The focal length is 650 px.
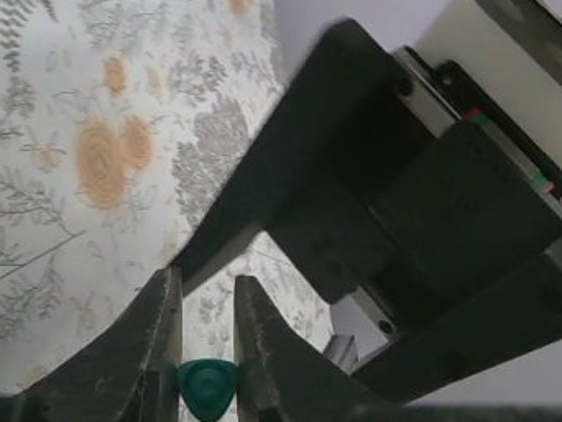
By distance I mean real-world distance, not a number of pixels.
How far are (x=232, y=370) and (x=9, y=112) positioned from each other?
0.593 ft

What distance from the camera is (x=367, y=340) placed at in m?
0.759

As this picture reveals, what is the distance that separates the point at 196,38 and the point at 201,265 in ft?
0.950

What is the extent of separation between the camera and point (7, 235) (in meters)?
0.246

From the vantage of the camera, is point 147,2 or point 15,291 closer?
point 15,291

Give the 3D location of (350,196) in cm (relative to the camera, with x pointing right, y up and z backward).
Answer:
(2.2, 0.5, -21.1)

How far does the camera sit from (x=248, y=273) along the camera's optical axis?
49.1 cm

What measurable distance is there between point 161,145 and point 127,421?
328mm

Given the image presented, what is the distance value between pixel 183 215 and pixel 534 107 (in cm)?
25.8

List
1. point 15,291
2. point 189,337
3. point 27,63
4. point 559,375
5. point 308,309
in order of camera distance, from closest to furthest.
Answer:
point 15,291
point 27,63
point 189,337
point 308,309
point 559,375

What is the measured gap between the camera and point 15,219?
253 mm

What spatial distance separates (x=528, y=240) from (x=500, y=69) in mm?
46

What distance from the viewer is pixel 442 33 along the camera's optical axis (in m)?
0.186

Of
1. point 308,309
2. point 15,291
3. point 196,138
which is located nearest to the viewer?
point 15,291

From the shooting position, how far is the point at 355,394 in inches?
3.17

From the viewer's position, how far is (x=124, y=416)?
0.066 m

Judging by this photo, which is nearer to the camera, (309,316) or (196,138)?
(196,138)

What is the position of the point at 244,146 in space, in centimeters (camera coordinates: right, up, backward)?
(-3.0, 5.1, -51.7)

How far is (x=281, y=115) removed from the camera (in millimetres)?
190

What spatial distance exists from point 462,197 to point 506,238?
0.016 meters

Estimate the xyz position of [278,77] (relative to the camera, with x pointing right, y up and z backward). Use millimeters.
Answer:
(-3, 130, -635)

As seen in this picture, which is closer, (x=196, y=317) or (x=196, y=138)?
(x=196, y=317)

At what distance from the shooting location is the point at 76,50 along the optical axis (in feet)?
1.016
